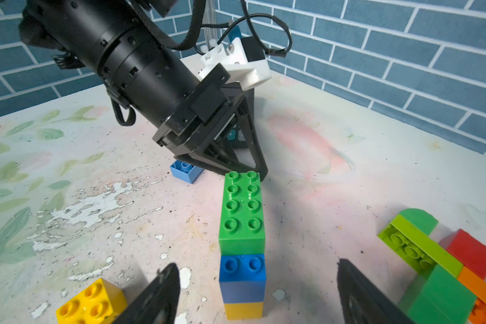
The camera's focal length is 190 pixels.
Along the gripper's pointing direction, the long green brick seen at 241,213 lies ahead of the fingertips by 4 centimetres.
